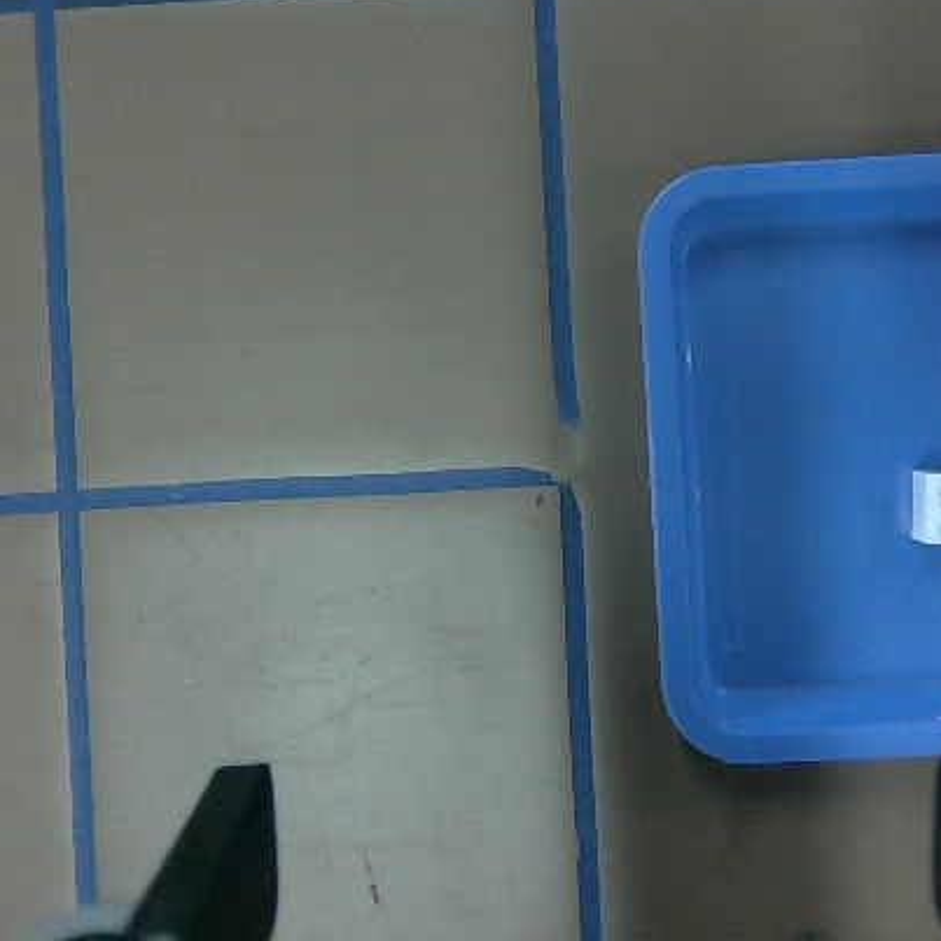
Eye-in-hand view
How far laterally do the gripper fingers have to travel to be aligned with the tray near <673, 521> (m)? Return JSON. Use signs: + is right.
Answer: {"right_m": 0.053}
find the forward offset of the tray near <673, 521> from the fingertips along the approach axis
(Unit: m) Return JSON.
Answer: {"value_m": 0.321}
